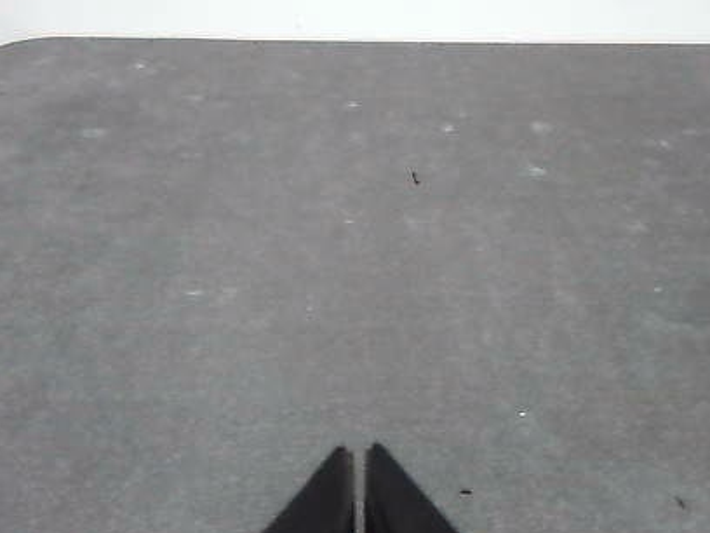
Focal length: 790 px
Prompt: depth check: point column 206, row 122 vs point column 39, row 293, which is farther
1. point column 39, row 293
2. point column 206, row 122
Response: 2.

Prompt: Please tell me whether point column 244, row 530 or point column 0, row 166 is farther from the camera.
1. point column 0, row 166
2. point column 244, row 530
Response: 1.

Prompt: Is point column 61, row 75 less than 100 centimeters out from the lens?
1. Yes
2. No
Response: 1.

